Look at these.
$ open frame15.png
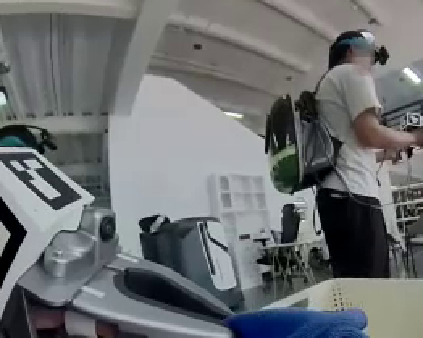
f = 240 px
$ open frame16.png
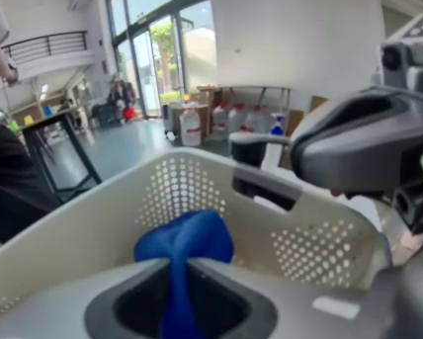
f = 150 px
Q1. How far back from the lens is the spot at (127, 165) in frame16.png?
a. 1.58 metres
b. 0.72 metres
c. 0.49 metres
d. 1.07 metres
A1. a. 1.58 metres

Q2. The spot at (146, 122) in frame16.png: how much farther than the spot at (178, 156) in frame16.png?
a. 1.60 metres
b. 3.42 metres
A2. b. 3.42 metres

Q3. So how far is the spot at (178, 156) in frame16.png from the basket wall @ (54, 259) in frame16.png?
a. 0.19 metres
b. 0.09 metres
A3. a. 0.19 metres

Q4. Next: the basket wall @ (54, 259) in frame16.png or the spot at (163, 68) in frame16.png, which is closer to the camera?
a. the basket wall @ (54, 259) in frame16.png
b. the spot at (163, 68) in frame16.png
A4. a. the basket wall @ (54, 259) in frame16.png

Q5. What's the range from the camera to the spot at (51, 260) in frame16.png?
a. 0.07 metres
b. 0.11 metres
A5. a. 0.07 metres

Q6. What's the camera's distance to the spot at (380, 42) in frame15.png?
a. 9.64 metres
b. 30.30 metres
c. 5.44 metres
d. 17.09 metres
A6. c. 5.44 metres

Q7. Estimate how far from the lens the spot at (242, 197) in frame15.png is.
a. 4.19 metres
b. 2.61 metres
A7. a. 4.19 metres

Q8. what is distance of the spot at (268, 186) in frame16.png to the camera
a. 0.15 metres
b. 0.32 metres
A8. a. 0.15 metres

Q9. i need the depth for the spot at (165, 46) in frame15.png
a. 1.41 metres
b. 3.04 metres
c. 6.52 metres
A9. c. 6.52 metres

